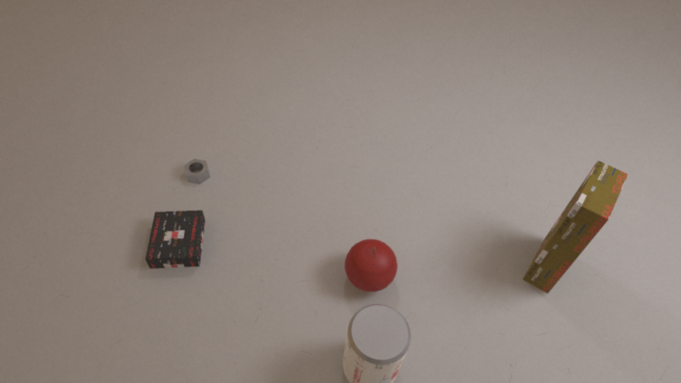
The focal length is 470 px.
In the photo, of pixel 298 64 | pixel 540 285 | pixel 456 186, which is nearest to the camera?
pixel 540 285

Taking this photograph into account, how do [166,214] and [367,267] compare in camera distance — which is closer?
[367,267]

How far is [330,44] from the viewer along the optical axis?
1115 mm

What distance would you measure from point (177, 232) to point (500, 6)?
41.37 inches

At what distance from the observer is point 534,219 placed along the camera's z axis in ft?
2.643

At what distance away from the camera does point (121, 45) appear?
1.067 m

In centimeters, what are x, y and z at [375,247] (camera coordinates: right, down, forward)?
(5.0, 7.9, 66.8)

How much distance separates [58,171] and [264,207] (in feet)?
1.210

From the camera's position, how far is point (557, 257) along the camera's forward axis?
0.656 metres

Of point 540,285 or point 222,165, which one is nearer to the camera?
point 540,285

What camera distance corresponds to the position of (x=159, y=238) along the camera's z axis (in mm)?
706

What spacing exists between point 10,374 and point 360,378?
445 millimetres

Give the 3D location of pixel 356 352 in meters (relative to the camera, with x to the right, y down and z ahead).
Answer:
(0.018, 0.182, 0.531)

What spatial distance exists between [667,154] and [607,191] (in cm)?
45.8

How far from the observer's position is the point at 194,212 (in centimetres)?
74.1

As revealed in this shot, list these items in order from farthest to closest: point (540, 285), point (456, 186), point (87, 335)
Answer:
point (456, 186), point (540, 285), point (87, 335)

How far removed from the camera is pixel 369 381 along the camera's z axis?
0.570 meters

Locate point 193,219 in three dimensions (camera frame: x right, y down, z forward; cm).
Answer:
(-22.9, 4.4, 73.2)

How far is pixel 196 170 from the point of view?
836 millimetres

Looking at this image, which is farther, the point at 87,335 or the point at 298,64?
the point at 298,64

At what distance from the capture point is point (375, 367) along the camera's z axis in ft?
1.744

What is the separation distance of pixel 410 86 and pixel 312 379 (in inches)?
25.92

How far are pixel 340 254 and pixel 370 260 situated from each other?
0.312 ft
